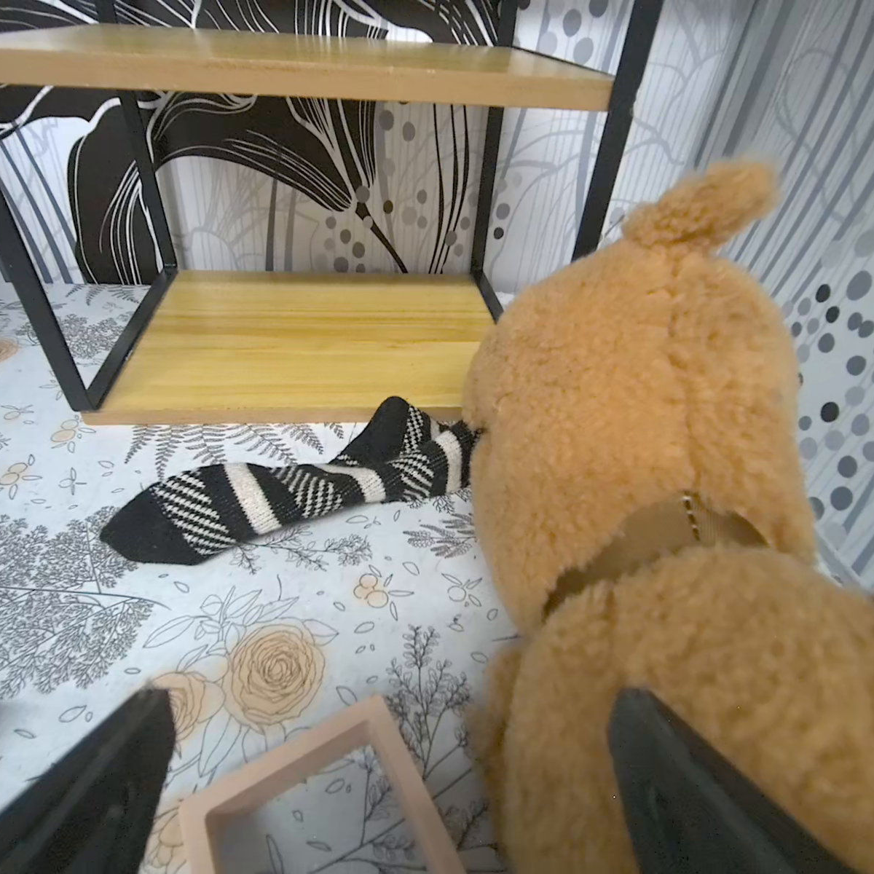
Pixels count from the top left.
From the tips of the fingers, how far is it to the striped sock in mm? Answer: 151 mm
